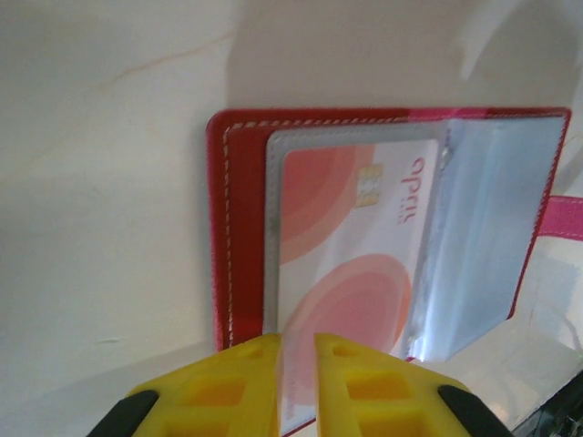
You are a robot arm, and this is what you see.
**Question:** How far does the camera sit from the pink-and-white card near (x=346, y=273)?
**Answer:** 10.1 centimeters.

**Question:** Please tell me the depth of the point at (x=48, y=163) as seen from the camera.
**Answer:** 6.3 centimeters.

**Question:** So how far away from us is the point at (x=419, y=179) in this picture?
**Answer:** 10.7 centimeters.

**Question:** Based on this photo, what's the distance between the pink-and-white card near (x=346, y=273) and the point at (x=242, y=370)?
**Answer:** 4.2 centimeters.

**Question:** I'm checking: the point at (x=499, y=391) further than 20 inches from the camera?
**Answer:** No.

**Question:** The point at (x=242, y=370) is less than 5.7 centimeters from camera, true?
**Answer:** No.

